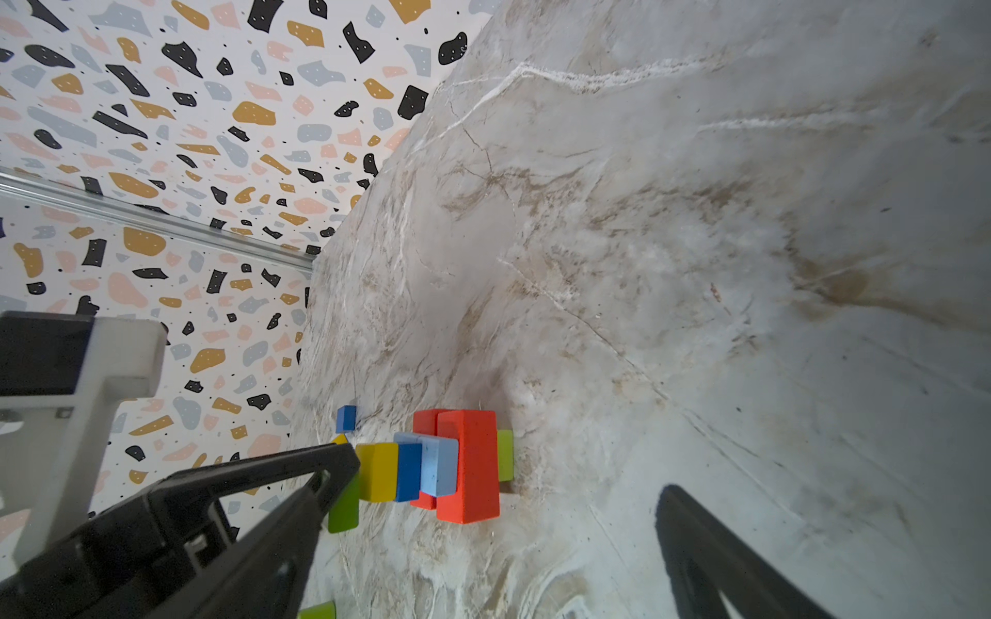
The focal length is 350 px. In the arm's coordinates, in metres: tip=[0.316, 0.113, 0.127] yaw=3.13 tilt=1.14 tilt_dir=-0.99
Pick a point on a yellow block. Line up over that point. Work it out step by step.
Yellow block: at (380, 454)
Going straight down, the gripper lands at: (671, 484)
Error right in the picture ≈ -0.123 m
Error up in the picture ≈ 0.014 m
Picture right, in the arm's axes = (cos(yaw), sin(yaw)) = (cos(3.13), sin(3.13)) = (-1.000, 0.012)
Picture up, in the arm's axes = (-sin(yaw), cos(yaw)) = (-0.012, -1.000)
Move = error right × picture right + error up × picture up = -0.123 × (-1.000, 0.012) + 0.014 × (-0.012, -1.000) = (0.123, -0.015) m
New position = tip + move = (0.316, 0.113) + (0.123, -0.015) = (0.439, 0.098) m
Distance to move = √(0.123² + (-0.015)²) = 0.124 m
Lined up to begin with (within 0.02 m)? 0.124 ≥ 0.02, so no
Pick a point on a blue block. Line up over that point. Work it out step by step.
Blue block: at (438, 469)
Going straight down, the gripper lands at: (671, 484)
Error right in the picture ≈ -0.106 m
Error up in the picture ≈ 0.006 m
Picture right, in the arm's axes = (cos(yaw), sin(yaw)) = (cos(3.13), sin(3.13)) = (-1.000, 0.012)
Picture up, in the arm's axes = (-sin(yaw), cos(yaw)) = (-0.012, -1.000)
Move = error right × picture right + error up × picture up = -0.106 × (-1.000, 0.012) + 0.006 × (-0.012, -1.000) = (0.106, -0.007) m
New position = tip + move = (0.316, 0.113) + (0.106, -0.007) = (0.422, 0.106) m
Distance to move = √(0.106² + (-0.007)²) = 0.106 m
Lined up to begin with (within 0.02 m)? 0.106 ≥ 0.02, so no
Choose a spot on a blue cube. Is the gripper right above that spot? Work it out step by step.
Blue cube: at (349, 411)
Going straight down, the gripper lands at: (671, 484)
Error right in the picture ≈ -0.401 m
Error up in the picture ≈ 0.066 m
Picture right, in the arm's axes = (cos(yaw), sin(yaw)) = (cos(3.13), sin(3.13)) = (-1.000, 0.012)
Picture up, in the arm's axes = (-sin(yaw), cos(yaw)) = (-0.012, -1.000)
Move = error right × picture right + error up × picture up = -0.401 × (-1.000, 0.012) + 0.066 × (-0.012, -1.000) = (0.400, -0.071) m
New position = tip + move = (0.316, 0.113) + (0.400, -0.071) = (0.716, 0.042) m
Distance to move = √(0.400² + (-0.071)²) = 0.406 m
Lined up (within 0.02 m)? 0.406 ≥ 0.02, so no
